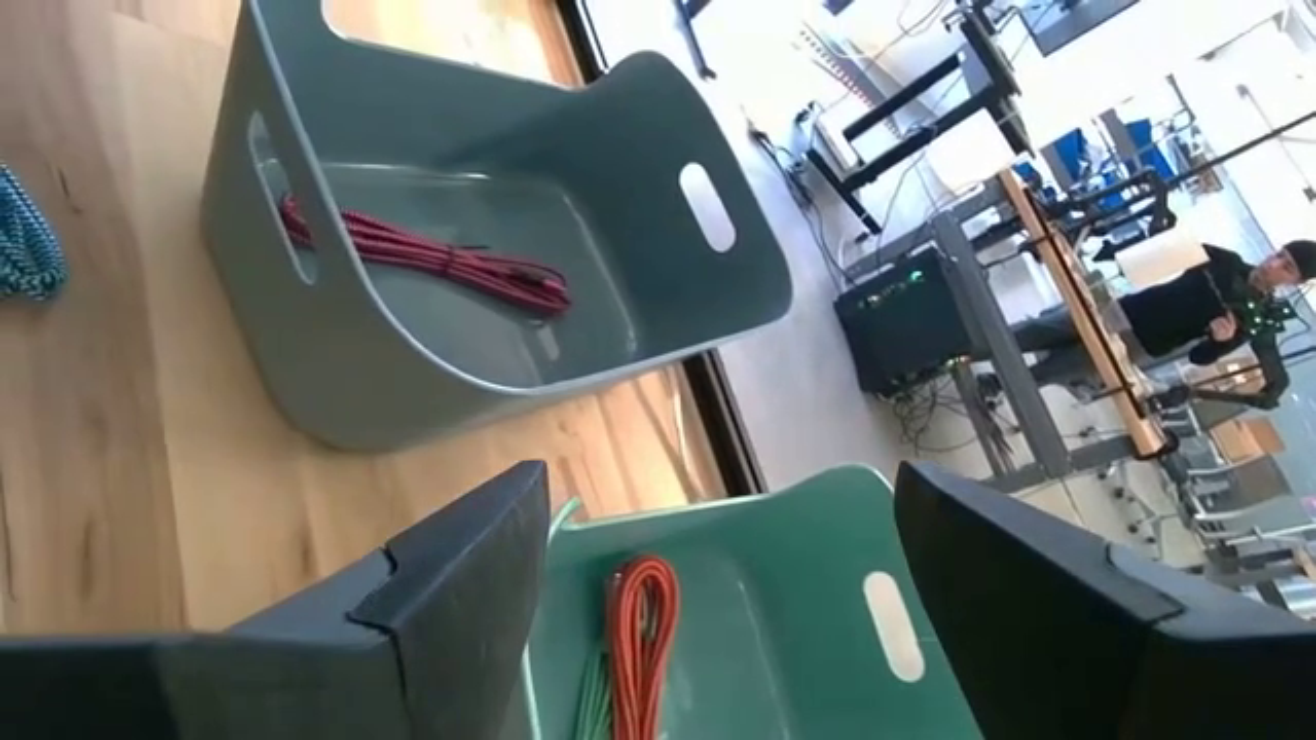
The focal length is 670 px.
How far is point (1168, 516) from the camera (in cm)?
388.0
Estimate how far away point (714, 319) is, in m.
0.42
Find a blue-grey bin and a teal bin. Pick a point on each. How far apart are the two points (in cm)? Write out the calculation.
Blue-grey bin: pixel (519, 165), depth ≈ 42.5 cm
Teal bin: pixel (784, 556), depth ≈ 41.1 cm
Gap across the image ≈ 29.7 cm
Depth gap = 42.5 − 41.1 = 1.4 cm
Total distance = √(gap across the image² + depth gap²) = √(29.7² + 1.4²) = 29.7 cm
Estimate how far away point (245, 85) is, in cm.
21.9
